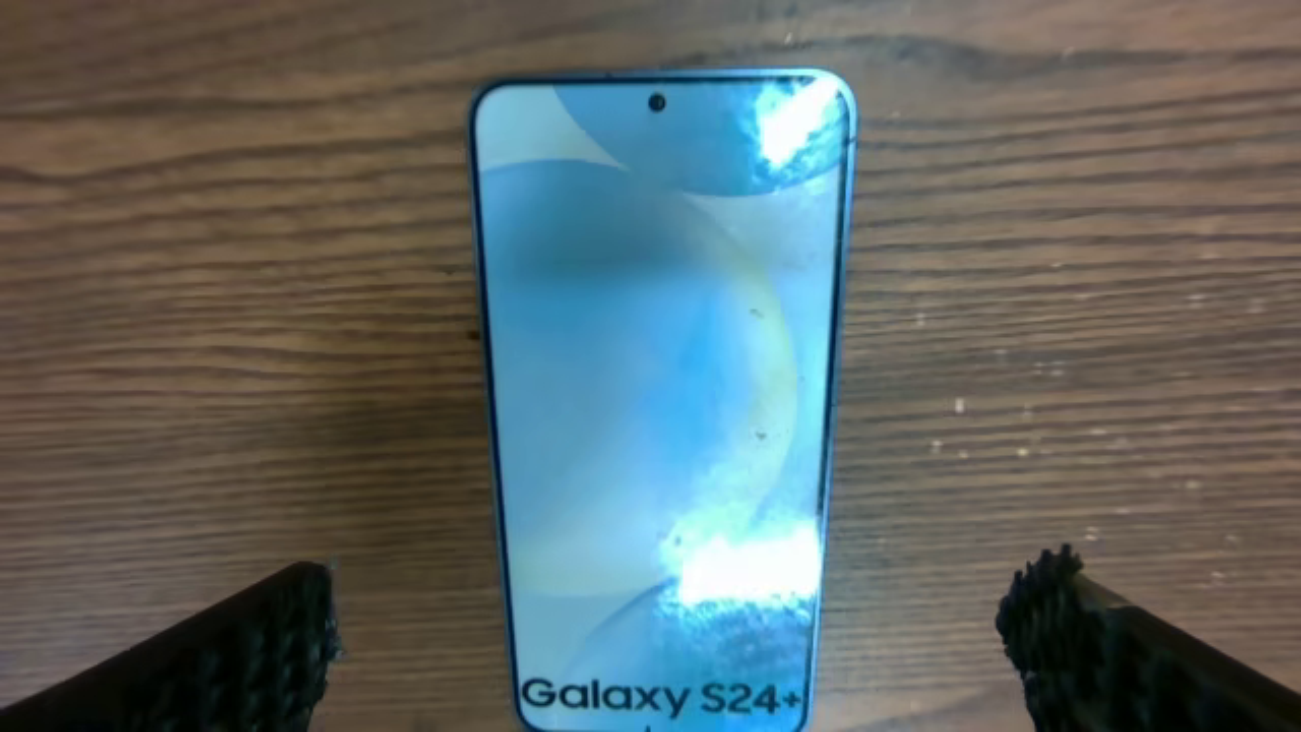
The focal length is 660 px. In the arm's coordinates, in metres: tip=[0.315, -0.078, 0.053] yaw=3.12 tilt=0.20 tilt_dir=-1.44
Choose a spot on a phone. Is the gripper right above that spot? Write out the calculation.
Phone: pixel (665, 175)
Going straight down, the gripper lands at: (656, 456)
Offset right in the picture ≈ 0.002 m
Offset up in the picture ≈ 0.060 m
Picture right, in the arm's axes = (cos(yaw), sin(yaw)) = (cos(3.12), sin(3.12)) = (-1.000, 0.022)
Picture up, in the arm's axes = (-sin(yaw), cos(yaw)) = (-0.022, -1.000)
Move = offset right × picture right + offset up × picture up = 0.002 × (-1.000, 0.022) + 0.060 × (-0.022, -1.000) = (-0.003, -0.060) m
New position = tip + move = (0.315, -0.078) + (-0.003, -0.060) = (0.312, -0.138) m
Distance to move = √((-0.003)² + (-0.060)²) = 0.060 m
Lined up (within 0.02 m)? 0.060 ≥ 0.02, so no
